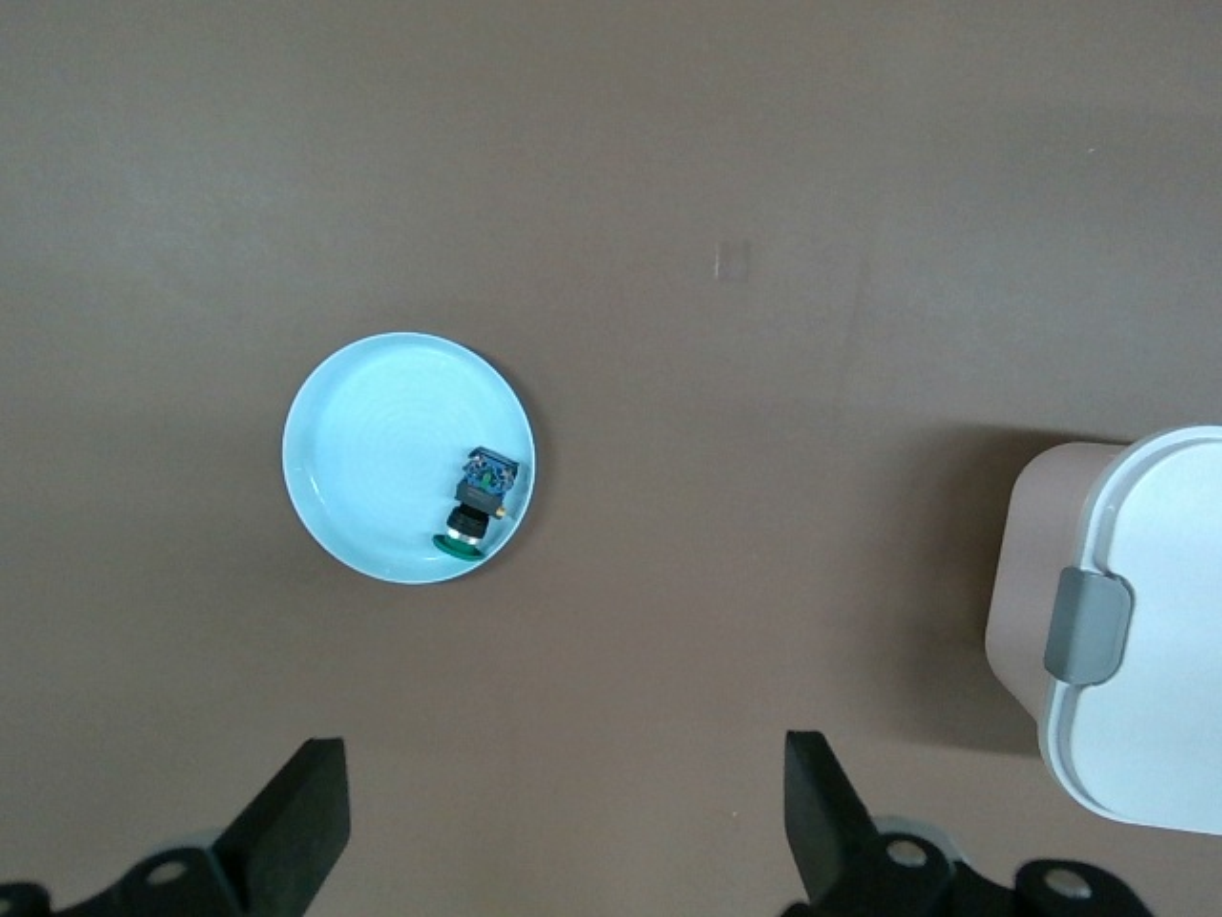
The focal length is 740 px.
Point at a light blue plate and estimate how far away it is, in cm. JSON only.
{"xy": [388, 419], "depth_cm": 54.5}
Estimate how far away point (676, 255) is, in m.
0.527
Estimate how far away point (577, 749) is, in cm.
58.3
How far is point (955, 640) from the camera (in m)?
0.565
